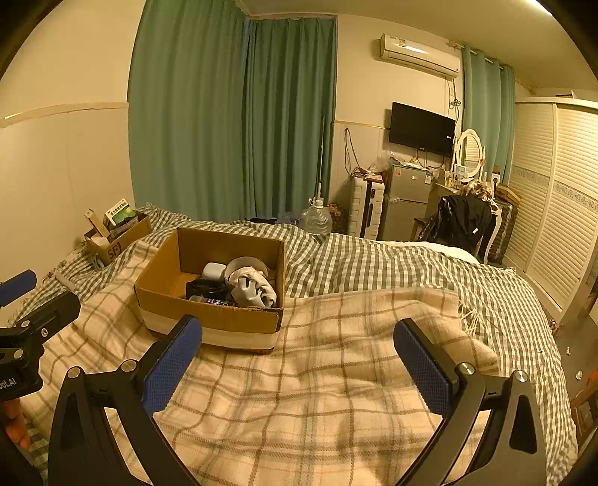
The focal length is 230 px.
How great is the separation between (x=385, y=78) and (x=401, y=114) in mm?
429

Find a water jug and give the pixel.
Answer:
[318, 221]

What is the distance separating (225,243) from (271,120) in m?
2.13

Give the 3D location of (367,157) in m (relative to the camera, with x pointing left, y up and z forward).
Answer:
(-0.686, 0.934, 2.106)

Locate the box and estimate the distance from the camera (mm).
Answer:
(209, 318), 279 mm

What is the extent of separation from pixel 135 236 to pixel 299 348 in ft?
1.92

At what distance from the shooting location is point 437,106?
172.1 centimetres

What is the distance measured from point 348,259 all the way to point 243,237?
9.00 inches

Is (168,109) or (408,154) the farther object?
(408,154)

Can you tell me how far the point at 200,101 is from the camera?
4.110ft

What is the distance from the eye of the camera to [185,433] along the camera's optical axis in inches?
6.60

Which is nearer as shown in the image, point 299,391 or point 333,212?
point 299,391

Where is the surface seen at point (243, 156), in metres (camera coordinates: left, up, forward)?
(0.587, 0.988, 2.235)

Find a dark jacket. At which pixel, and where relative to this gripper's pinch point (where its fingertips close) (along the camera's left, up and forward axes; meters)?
[464,221], offset (-1.010, 0.217, 1.014)

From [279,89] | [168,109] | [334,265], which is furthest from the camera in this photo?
[279,89]

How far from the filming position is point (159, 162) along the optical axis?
1.02m

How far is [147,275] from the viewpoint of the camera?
0.977 ft

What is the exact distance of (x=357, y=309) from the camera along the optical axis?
0.37 m

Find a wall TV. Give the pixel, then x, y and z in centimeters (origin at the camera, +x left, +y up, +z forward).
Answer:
[422, 129], at (-123.2, 120.3, 182.3)

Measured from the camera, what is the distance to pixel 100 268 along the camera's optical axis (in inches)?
19.34

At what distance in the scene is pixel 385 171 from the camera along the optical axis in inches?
76.56

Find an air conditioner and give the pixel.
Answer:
(419, 56)

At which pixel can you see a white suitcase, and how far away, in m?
[366, 209], 1.927 m
